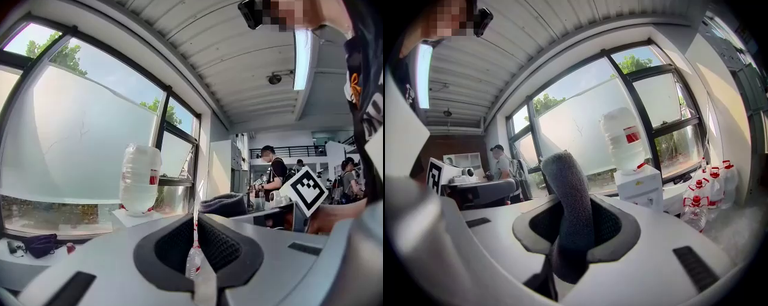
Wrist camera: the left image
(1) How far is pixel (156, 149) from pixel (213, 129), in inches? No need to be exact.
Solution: 68 inches.
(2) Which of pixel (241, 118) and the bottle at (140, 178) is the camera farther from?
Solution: Pixel (241, 118).
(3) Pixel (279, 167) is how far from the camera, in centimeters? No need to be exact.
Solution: 104 centimeters.
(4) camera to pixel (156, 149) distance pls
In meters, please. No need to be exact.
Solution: 0.71 meters.
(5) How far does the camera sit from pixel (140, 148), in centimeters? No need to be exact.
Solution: 63 centimeters.
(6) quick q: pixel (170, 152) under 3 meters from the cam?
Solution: Yep.
